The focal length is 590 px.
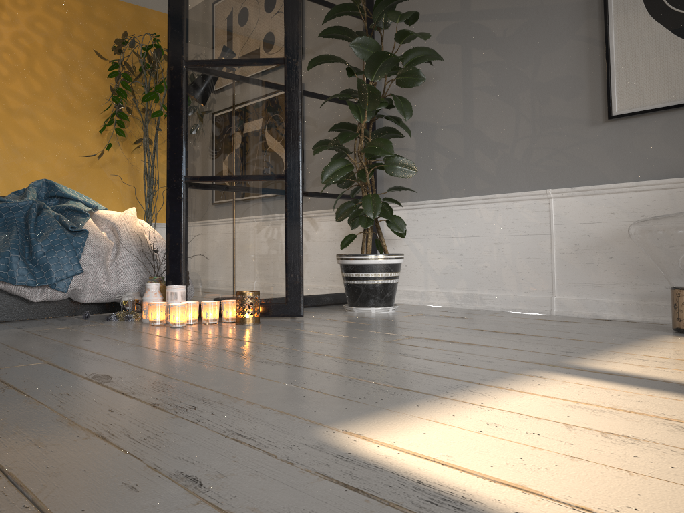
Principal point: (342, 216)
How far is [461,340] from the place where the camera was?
6.59 ft

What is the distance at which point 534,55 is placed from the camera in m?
2.95

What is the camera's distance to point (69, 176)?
16.5 ft

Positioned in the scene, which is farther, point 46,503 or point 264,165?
point 264,165

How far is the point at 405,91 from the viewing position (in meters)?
3.58

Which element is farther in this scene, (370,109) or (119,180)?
(119,180)

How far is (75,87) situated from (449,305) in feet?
12.4

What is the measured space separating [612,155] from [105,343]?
2.24 metres

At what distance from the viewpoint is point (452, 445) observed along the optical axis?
36.8 inches

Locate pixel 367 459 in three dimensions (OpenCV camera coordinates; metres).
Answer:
(0.04, 0.36, 0.88)

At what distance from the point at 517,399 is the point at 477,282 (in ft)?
6.43

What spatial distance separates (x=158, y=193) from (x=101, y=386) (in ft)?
14.4

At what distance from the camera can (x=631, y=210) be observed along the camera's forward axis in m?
2.58

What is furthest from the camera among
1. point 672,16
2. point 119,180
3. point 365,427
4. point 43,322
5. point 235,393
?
point 119,180

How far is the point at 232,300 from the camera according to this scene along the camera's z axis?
2.67 meters

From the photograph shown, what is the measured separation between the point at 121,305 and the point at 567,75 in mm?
2398

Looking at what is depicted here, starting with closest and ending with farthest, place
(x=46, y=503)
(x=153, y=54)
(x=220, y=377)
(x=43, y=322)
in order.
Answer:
(x=46, y=503) < (x=220, y=377) < (x=43, y=322) < (x=153, y=54)

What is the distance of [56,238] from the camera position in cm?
280

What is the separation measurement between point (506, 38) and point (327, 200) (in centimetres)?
131

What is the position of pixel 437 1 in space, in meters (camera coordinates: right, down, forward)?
(0.55, -1.24, 3.42)

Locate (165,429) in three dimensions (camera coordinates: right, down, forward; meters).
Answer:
(-0.31, 0.38, 1.04)

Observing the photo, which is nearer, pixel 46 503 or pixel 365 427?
pixel 46 503

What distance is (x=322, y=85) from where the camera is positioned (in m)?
3.47
